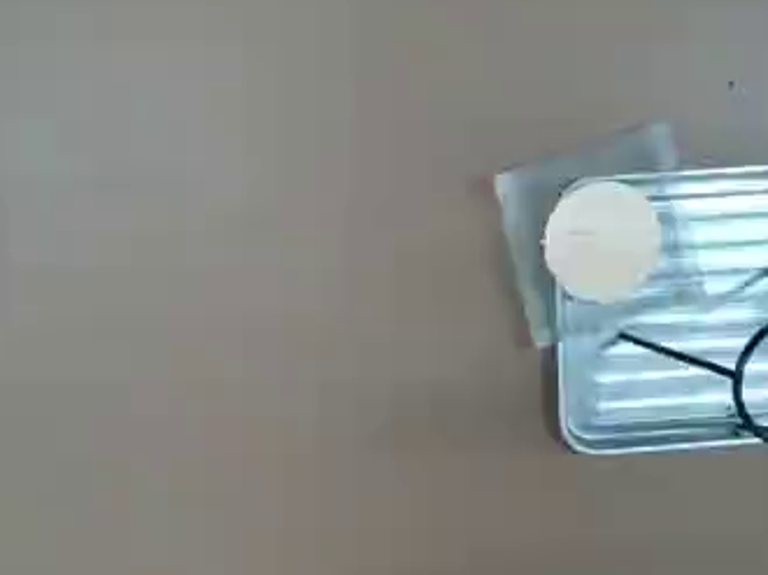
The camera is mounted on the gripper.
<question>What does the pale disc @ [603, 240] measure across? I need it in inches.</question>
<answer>3.4 inches</answer>
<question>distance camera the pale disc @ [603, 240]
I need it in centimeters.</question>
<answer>62.5 centimeters</answer>
